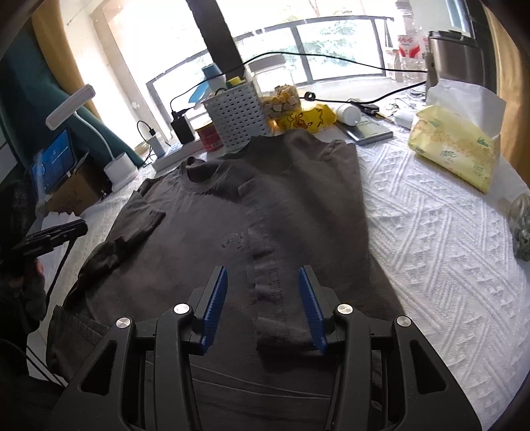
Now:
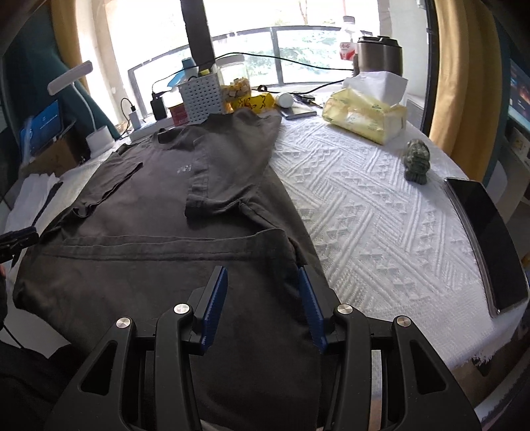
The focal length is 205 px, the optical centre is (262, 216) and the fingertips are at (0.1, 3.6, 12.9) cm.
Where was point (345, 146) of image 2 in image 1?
[451, 201]
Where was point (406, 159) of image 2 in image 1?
[519, 232]
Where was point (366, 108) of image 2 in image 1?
[466, 140]
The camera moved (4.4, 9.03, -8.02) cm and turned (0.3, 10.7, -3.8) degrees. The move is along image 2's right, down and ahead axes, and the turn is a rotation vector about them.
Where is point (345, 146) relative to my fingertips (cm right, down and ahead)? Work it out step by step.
In image 1: (451, 201)
Lens distortion: too large to triangulate
Depth ~ 24.6 cm
Right of the camera ~ 11.2 cm
Down from the camera ~ -9.4 cm
Offset = (right, down, depth) - fingertips = (11.2, -9.4, 24.6) - (0.1, 3.6, 12.9) = (11.1, -13.0, 11.7) cm
Between the fingers? no
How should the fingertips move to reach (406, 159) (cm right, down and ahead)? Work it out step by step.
In image 1: (519, 232)
Lens distortion: too large to triangulate
Depth ~ 17.9 cm
Right of the camera ~ 16.0 cm
Down from the camera ~ -6.3 cm
Offset = (right, down, depth) - fingertips = (16.0, -6.3, 17.9) - (0.1, 3.6, 12.9) = (15.9, -9.9, 5.0) cm
Between the fingers? no
